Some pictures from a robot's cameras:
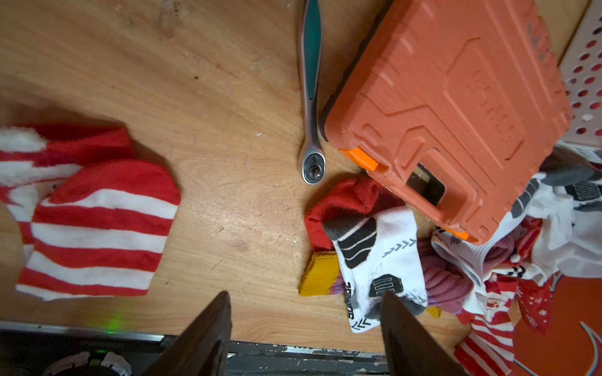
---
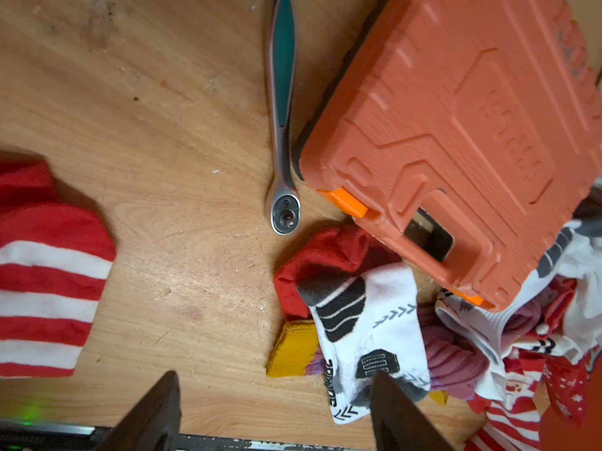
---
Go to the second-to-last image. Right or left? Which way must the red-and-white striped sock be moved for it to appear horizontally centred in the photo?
right

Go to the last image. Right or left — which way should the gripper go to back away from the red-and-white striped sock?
right

